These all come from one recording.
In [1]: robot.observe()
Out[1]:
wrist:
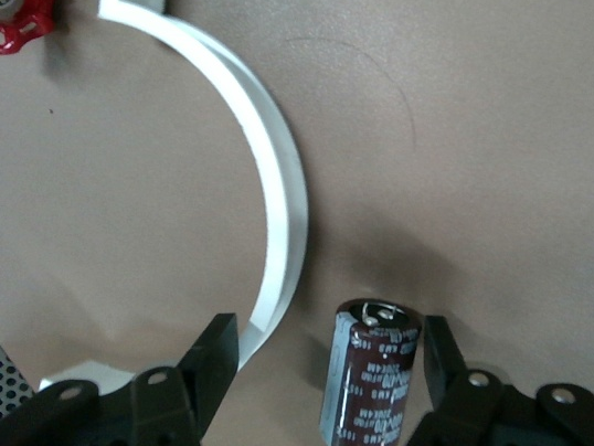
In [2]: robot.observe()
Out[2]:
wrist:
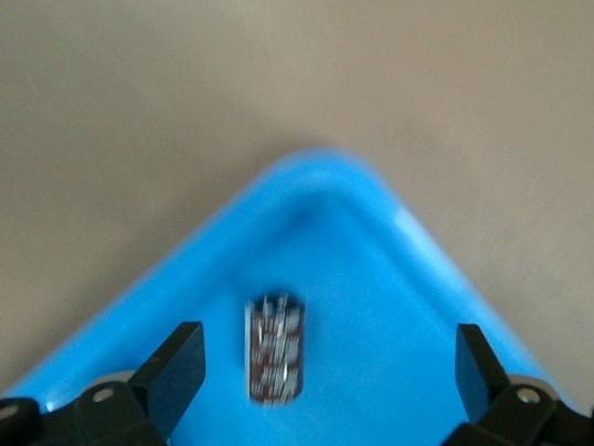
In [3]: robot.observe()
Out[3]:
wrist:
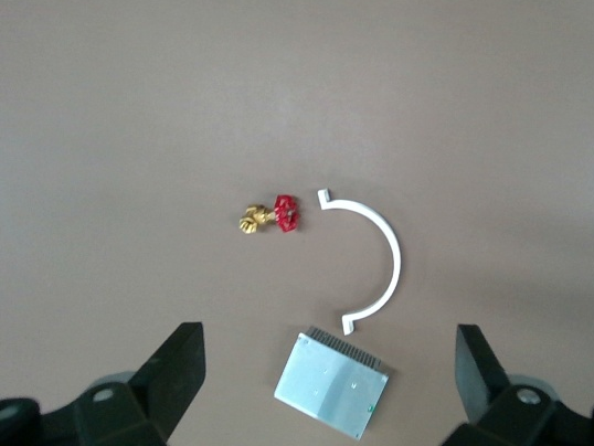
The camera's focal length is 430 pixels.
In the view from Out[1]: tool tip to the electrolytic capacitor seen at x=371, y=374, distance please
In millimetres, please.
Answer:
31mm
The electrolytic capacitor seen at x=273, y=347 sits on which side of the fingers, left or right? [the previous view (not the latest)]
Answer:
Left
